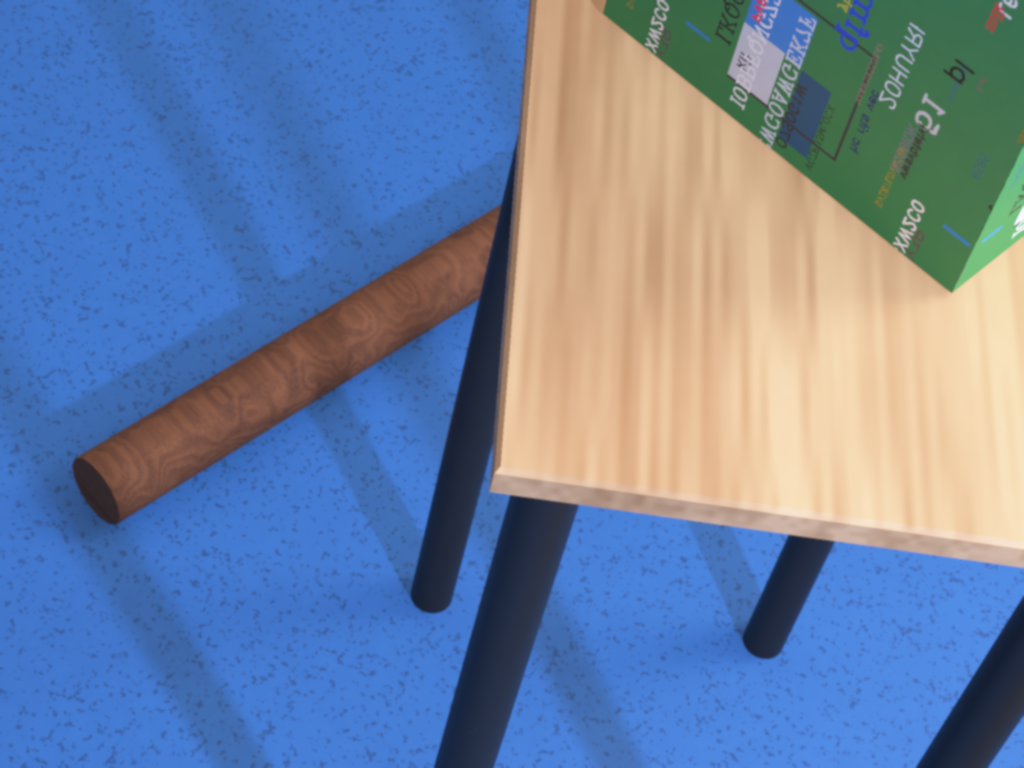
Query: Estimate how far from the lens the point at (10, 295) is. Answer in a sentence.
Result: The camera is 0.792 m from the point at (10, 295).
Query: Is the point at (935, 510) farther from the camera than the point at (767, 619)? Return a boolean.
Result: False
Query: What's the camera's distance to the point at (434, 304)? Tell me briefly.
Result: 0.794 m from the camera.
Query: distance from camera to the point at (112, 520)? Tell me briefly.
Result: Roughly 0.735 m from the viewpoint.
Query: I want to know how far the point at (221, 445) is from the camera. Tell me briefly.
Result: About 0.748 m from the camera.
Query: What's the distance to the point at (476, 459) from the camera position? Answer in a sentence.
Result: The camera is 0.675 m from the point at (476, 459).
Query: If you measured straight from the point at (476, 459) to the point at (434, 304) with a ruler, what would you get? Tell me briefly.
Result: 0.130 m or so.
